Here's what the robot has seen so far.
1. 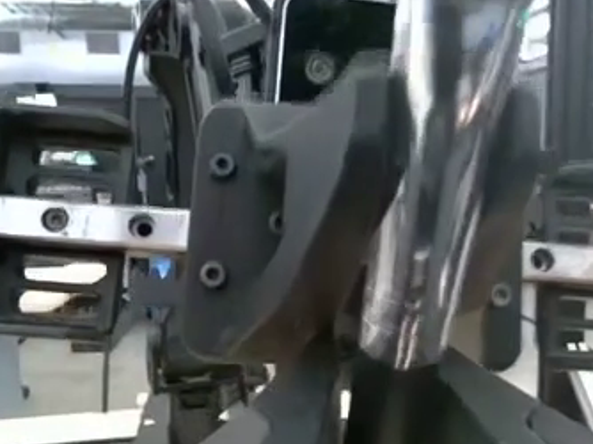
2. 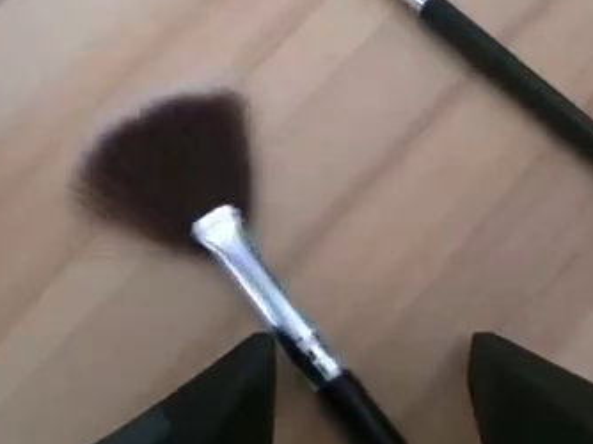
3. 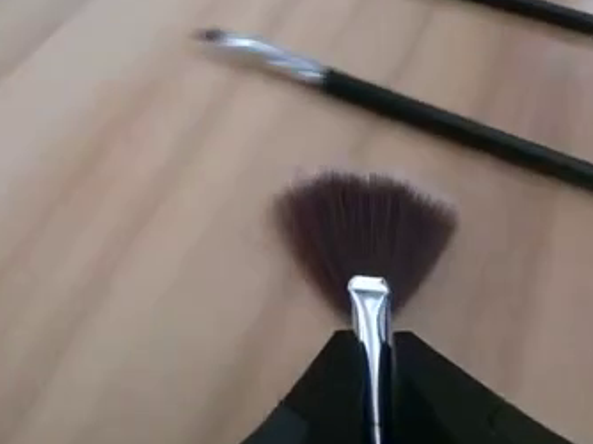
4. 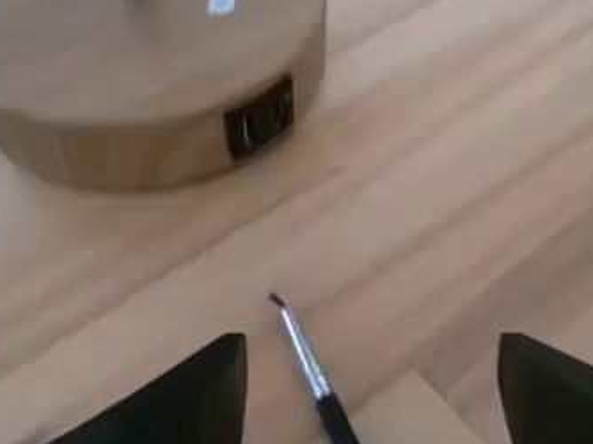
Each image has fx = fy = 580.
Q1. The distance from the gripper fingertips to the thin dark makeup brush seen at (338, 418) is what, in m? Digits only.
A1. 0.052

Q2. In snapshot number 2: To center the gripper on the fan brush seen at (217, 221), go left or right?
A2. left

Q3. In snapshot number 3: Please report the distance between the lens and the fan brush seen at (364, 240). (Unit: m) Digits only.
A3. 0.122

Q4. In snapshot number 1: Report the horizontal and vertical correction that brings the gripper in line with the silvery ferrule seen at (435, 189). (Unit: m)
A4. 0.005 to the right, then 0.038 up

